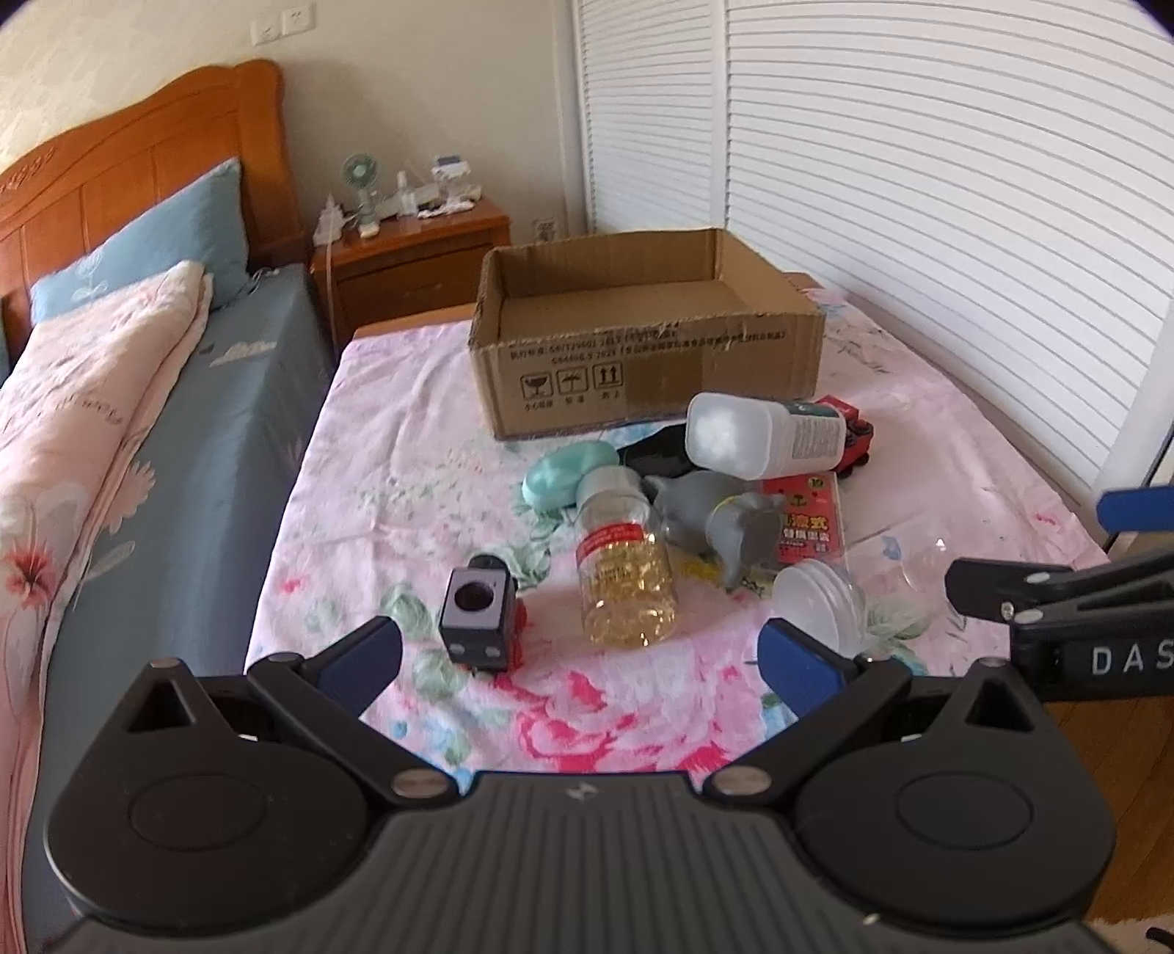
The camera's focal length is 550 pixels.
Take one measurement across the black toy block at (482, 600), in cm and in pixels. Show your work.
Physical span: about 5.5 cm
Opposite edges: (473, 670), (489, 555)
Span in pixels = sqrt((489 - 473)^2 + (670 - 555)^2) = 116 px
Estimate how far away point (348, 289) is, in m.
1.12
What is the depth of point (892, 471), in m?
0.34
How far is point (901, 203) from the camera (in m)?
0.52
